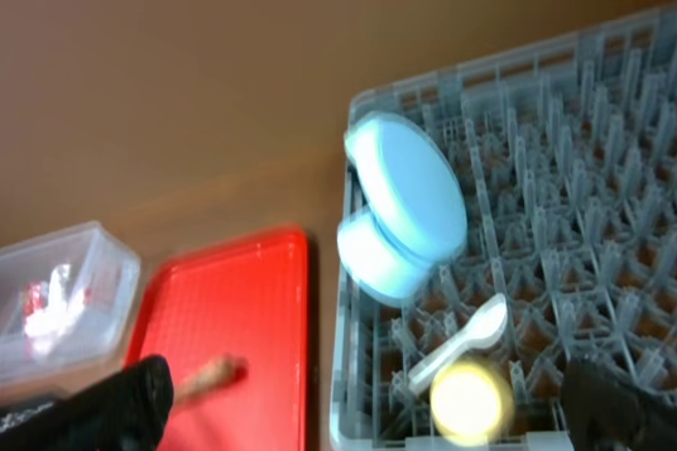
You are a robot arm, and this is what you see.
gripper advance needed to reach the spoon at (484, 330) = 232 mm
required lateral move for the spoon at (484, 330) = right
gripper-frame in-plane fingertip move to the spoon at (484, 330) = right by 107 mm, then down by 172 mm
